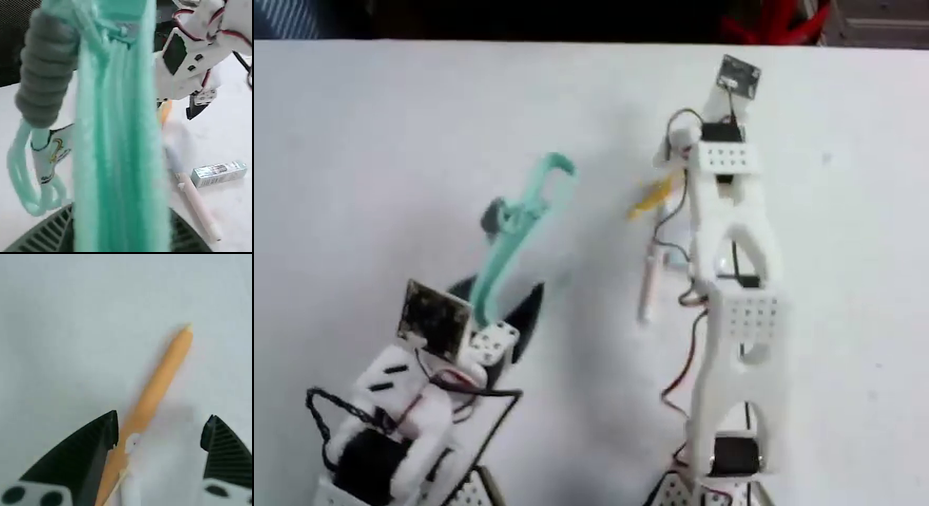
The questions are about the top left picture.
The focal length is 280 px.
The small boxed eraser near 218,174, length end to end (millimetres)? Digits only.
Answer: 61
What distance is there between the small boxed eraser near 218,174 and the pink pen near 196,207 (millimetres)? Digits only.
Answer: 49
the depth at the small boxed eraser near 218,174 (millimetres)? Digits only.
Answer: 306
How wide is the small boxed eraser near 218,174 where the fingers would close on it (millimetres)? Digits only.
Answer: 20
